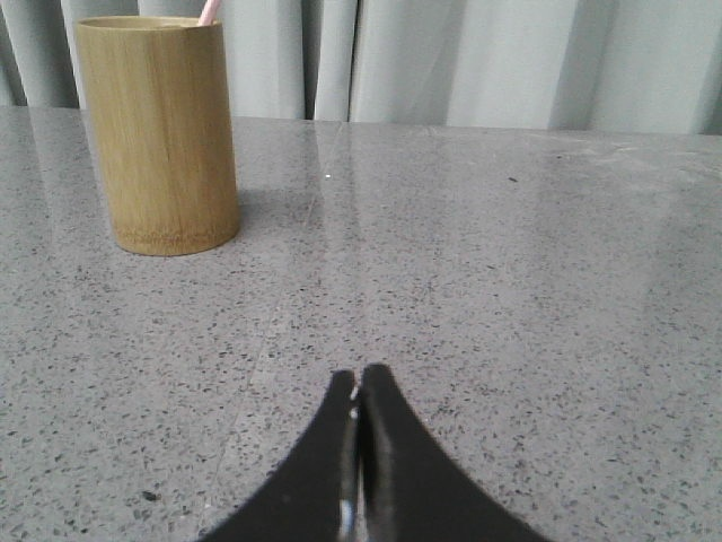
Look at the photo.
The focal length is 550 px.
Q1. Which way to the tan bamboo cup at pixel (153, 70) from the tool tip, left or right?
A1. left

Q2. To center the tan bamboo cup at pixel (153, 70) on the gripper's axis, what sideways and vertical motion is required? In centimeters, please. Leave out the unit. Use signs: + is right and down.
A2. -10.9, -6.0

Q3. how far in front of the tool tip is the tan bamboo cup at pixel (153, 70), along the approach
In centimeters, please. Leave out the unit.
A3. 20.3

